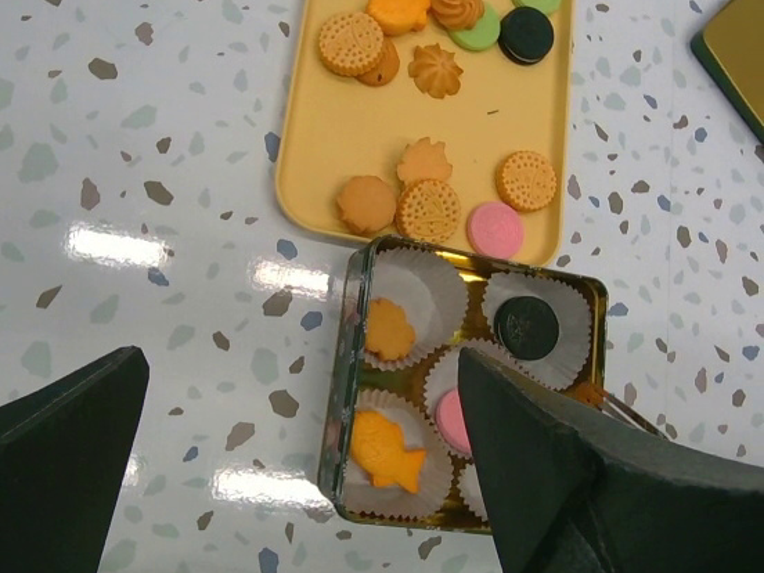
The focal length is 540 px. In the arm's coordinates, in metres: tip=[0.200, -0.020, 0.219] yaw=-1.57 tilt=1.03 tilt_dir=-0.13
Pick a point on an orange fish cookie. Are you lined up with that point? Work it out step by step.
Orange fish cookie: pixel (381, 454)
Going straight down, the gripper lands at: (242, 360)
Error right in the picture ≈ 0.086 m
Error up in the picture ≈ -0.059 m
Picture right, in the arm's axes = (cos(yaw), sin(yaw)) = (cos(-1.57), sin(-1.57)) = (0.001, -1.000)
Picture up, in the arm's axes = (-sin(yaw), cos(yaw)) = (1.000, 0.001)
Move = error right * picture right + error up * picture up = 0.086 * (0.001, -1.000) + (-0.059) * (1.000, 0.001) = (-0.059, -0.086) m
Target = tip + move = (0.200, -0.020) + (-0.059, -0.086) = (0.141, -0.106) m
Length of the move = sqrt((-0.059)^2 + (-0.086)^2) = 0.104 m
Lined up (within 0.02 m)? 0.104 >= 0.02, so no
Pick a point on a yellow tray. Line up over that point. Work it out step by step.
Yellow tray: pixel (346, 129)
Going straight down, the gripper lands at: (242, 360)
Error right in the picture ≈ 0.069 m
Error up in the picture ≈ 0.164 m
Picture right, in the arm's axes = (cos(yaw), sin(yaw)) = (cos(-1.57), sin(-1.57)) = (0.001, -1.000)
Picture up, in the arm's axes = (-sin(yaw), cos(yaw)) = (1.000, 0.001)
Move = error right * picture right + error up * picture up = 0.069 * (0.001, -1.000) + 0.164 * (1.000, 0.001) = (0.164, -0.069) m
Target = tip + move = (0.200, -0.020) + (0.164, -0.069) = (0.364, -0.089) m
Length of the move = sqrt(0.164^2 + (-0.069)^2) = 0.178 m
Lined up already (within 0.02 m)? 0.178 >= 0.02, so no
